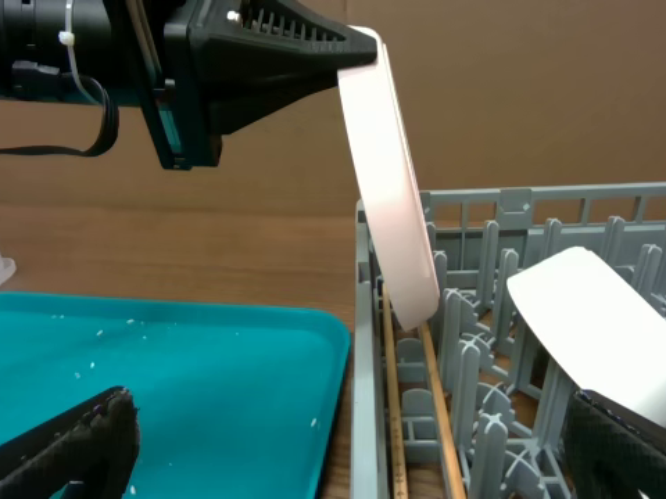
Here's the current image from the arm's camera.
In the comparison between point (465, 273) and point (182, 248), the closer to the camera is point (465, 273).
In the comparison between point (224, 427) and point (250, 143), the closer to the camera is point (224, 427).
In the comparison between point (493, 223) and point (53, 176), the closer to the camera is point (493, 223).
